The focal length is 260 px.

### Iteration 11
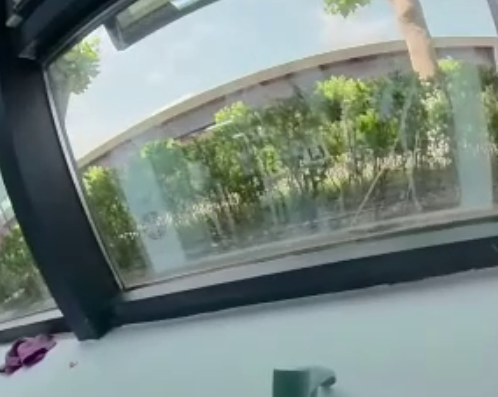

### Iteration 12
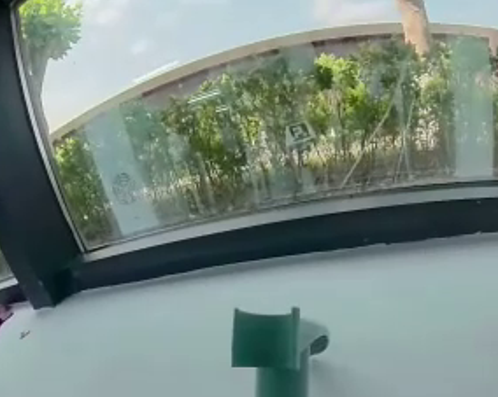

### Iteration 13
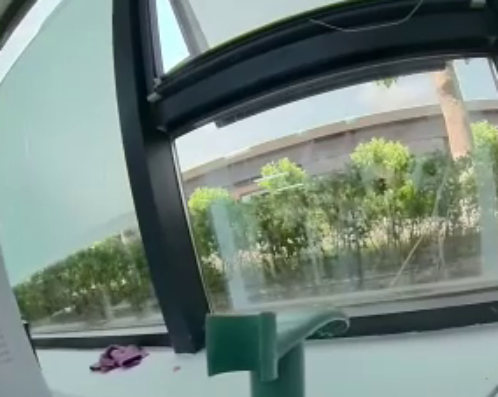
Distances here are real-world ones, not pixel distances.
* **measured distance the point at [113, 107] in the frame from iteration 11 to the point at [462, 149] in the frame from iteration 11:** 0.659 meters
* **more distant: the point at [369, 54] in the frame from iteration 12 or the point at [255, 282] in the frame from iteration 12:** the point at [369, 54] in the frame from iteration 12
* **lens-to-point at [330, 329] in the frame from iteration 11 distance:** 0.284 meters
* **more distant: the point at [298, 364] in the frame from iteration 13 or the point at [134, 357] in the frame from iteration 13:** the point at [134, 357] in the frame from iteration 13
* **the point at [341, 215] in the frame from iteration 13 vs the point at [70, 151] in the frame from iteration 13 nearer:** the point at [341, 215] in the frame from iteration 13
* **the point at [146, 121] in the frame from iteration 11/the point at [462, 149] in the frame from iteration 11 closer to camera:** the point at [462, 149] in the frame from iteration 11
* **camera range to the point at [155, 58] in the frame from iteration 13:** 0.789 meters
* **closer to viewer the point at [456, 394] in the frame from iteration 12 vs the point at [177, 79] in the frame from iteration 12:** the point at [456, 394] in the frame from iteration 12
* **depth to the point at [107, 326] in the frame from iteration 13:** 0.961 meters
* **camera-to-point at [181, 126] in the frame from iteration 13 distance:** 0.784 meters
